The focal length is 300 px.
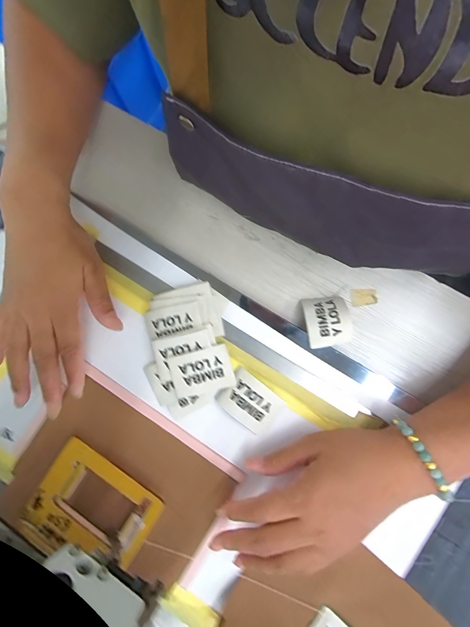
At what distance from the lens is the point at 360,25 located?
0.138 m

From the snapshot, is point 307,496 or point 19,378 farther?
point 19,378

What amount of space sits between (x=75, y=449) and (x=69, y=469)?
0.73 inches

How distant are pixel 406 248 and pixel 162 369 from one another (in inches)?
8.94

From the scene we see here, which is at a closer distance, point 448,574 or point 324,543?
point 324,543

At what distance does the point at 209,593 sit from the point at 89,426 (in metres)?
0.186

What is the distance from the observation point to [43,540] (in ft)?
0.866

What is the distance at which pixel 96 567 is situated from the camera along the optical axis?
19.7 centimetres

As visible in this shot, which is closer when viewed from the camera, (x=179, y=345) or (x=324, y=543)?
(x=324, y=543)

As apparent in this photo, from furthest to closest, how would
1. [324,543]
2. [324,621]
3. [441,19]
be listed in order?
[324,621], [324,543], [441,19]

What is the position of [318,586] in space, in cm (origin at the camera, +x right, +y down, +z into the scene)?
(7.2, 23.6, 25.5)

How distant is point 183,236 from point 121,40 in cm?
18.4

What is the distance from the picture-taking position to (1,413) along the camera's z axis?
0.303m

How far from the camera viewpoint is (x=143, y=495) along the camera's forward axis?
10.38 inches

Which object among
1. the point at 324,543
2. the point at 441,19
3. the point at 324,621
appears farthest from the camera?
the point at 324,621

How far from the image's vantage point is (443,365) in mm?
292

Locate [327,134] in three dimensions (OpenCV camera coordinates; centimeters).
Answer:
(5.6, -10.8, 17.8)

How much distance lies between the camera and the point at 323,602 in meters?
0.254

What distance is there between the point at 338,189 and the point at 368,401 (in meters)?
0.196

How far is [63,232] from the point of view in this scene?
0.258m

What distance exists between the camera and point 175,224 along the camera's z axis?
331 millimetres

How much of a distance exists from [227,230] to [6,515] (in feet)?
1.173

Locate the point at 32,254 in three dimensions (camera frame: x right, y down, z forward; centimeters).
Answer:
(-17.5, -5.1, 25.6)
